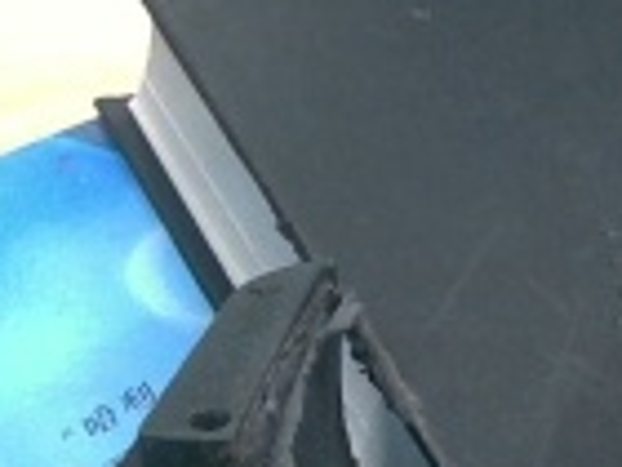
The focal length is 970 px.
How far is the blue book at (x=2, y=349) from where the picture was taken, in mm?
Approximately 139 mm.

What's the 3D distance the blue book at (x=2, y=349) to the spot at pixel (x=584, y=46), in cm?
Estimated: 9.4 cm.

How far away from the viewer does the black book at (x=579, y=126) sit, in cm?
12.6 cm, roughly.

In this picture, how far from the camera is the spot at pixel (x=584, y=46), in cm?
It's about 14.2 cm away.

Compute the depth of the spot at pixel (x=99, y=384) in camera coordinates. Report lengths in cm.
Around 13.8 cm.

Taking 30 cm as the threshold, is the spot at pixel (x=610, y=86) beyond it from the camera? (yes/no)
No.

